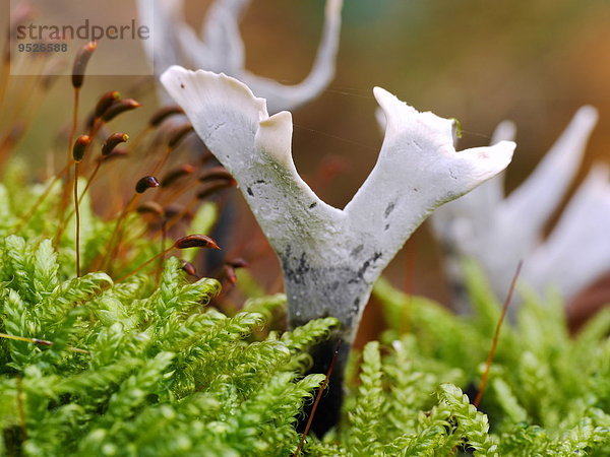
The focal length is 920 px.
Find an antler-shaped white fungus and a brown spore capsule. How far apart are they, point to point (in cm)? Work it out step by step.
Antler-shaped white fungus: pixel (316, 225), depth ≈ 5.3 cm
Brown spore capsule: pixel (195, 242), depth ≈ 5.3 cm
Difference across the image ≈ 0.7 cm
Depth difference = 5.3 - 5.3 = 0.0 cm
Straight-line distance = √(difference across the image² + depth difference²) = √(0.7² + 0.0²) = 0.7 cm
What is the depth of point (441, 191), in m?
0.05
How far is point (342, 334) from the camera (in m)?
0.06
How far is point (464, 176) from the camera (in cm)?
5.2
